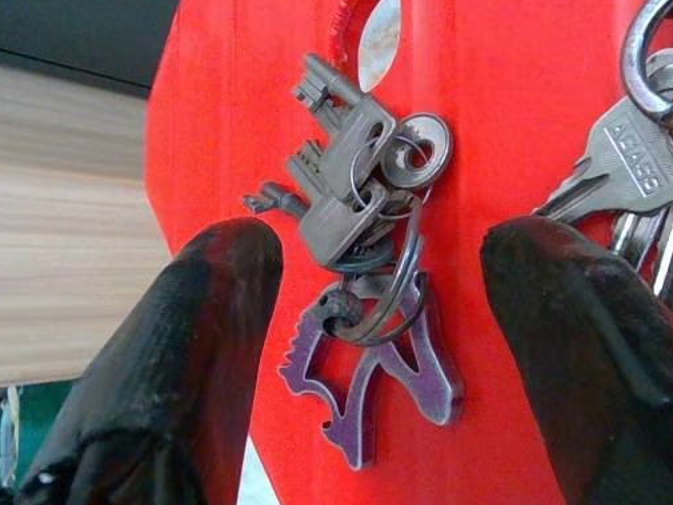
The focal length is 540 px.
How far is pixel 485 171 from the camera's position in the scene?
114mm

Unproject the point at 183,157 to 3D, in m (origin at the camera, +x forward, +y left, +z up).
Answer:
(0.247, 0.069, 0.042)

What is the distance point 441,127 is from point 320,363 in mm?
74

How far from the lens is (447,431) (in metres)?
0.12

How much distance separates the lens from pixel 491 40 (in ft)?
0.38

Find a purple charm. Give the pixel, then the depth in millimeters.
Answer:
[363, 275], 132 millimeters

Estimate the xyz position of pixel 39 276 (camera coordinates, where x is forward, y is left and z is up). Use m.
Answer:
(0.822, 0.439, -0.036)

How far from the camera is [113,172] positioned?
0.72 meters

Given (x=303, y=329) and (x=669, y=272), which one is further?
(x=303, y=329)

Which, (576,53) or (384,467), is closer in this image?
(576,53)

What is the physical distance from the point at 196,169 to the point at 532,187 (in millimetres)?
165

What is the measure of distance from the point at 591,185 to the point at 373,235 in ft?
0.17

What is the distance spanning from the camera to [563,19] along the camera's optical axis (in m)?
0.10

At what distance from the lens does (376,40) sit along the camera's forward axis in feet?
0.50

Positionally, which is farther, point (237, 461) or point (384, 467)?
point (384, 467)

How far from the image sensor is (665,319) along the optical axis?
0.07 m

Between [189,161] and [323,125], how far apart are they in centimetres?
10.5

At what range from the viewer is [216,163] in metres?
0.22
